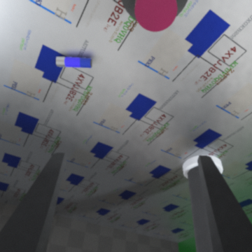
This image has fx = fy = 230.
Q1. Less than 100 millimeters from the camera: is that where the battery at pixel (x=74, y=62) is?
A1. No

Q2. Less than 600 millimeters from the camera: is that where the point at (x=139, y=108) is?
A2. Yes

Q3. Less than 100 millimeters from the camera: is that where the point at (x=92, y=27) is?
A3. No

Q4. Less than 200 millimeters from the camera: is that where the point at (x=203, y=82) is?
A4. No

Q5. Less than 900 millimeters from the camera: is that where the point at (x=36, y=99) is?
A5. Yes

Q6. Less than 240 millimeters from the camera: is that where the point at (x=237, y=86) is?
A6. No

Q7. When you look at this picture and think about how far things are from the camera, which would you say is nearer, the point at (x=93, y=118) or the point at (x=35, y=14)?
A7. The point at (x=35, y=14)

